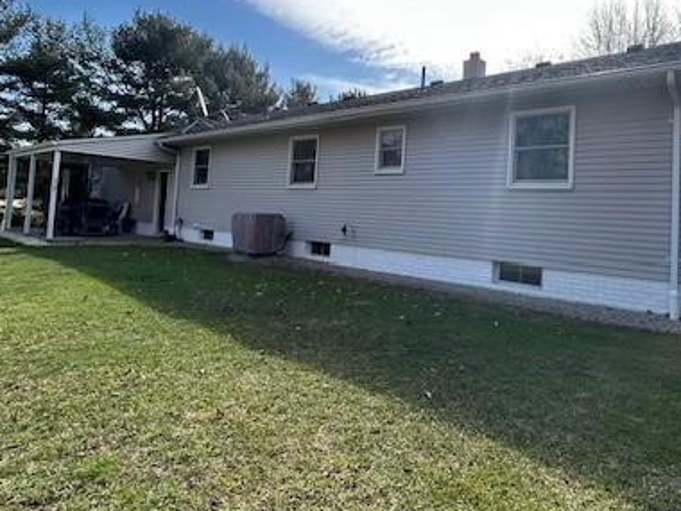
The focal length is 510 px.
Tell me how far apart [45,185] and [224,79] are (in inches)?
360

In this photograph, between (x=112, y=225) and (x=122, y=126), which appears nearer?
(x=112, y=225)

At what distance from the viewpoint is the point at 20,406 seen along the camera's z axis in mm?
3682

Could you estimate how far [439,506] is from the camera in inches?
95.4

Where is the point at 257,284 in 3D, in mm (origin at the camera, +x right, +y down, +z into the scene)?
(-1202, 385, 8413)

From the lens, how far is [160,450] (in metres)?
3.05

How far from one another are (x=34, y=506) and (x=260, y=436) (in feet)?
3.37

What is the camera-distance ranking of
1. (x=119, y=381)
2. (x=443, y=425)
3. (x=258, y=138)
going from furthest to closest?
(x=258, y=138), (x=119, y=381), (x=443, y=425)

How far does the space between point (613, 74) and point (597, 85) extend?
358 mm

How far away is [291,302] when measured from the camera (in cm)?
705

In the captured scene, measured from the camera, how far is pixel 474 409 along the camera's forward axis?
352 centimetres

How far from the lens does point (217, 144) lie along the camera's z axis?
575 inches

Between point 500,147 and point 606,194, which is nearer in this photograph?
point 606,194

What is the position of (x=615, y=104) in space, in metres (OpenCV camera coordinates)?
(3.73, -2.03, 6.26)

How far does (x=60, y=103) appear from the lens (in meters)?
22.9

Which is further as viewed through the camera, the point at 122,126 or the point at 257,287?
the point at 122,126

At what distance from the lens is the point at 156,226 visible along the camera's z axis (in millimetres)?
17882

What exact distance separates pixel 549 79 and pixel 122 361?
5831mm

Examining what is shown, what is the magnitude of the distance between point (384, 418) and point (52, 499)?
1.69m

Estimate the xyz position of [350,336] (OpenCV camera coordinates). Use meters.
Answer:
(0.15, 0.78, 5.40)

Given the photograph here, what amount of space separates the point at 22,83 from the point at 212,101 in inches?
292

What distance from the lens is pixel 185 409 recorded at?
3585 mm

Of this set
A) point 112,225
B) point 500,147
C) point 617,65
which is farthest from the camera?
point 112,225
